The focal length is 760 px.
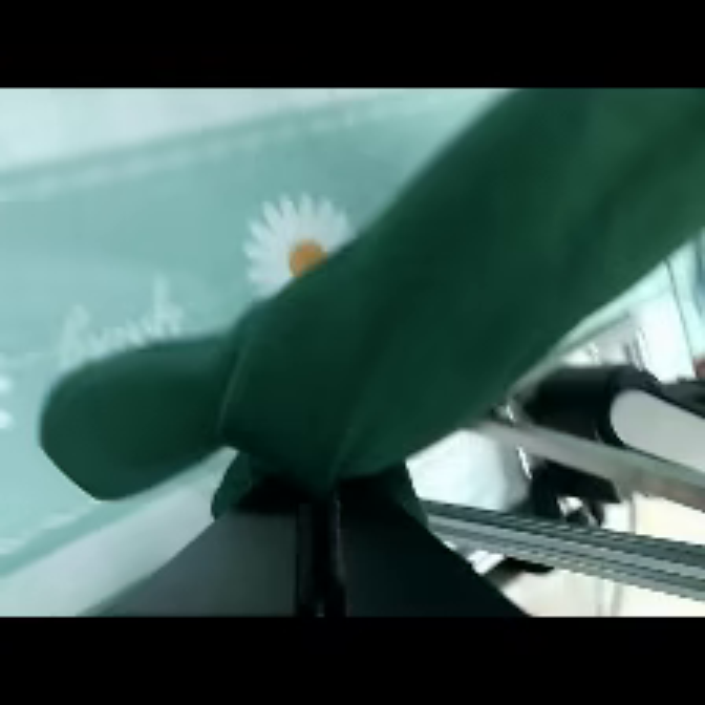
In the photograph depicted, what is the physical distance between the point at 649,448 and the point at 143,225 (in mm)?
470

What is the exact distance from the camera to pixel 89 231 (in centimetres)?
54.7

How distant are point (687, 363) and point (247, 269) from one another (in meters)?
0.597

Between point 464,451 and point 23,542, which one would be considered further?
point 464,451

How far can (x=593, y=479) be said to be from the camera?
74.2 centimetres

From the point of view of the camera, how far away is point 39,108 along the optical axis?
541 millimetres

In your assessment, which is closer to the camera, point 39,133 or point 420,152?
point 39,133

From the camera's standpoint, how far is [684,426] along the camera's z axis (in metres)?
0.658

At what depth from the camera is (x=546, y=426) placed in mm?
744

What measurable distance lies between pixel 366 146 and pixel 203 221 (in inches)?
7.32

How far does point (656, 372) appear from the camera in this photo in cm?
88.4

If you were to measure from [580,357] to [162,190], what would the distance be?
475mm

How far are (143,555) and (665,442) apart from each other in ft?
1.482

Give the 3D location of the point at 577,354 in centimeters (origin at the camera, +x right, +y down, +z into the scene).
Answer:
(26.5, -1.1, 80.6)

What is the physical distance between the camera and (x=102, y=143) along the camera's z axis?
561 mm

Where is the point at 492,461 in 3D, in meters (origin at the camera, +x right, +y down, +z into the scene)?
(0.158, 0.093, 0.731)

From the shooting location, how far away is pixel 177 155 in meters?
0.592

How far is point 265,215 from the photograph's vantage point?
62.6 centimetres

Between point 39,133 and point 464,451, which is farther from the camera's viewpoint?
point 464,451

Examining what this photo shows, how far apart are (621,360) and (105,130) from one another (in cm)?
59.4

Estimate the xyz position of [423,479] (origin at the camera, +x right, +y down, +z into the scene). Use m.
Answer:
(0.086, 0.104, 0.684)
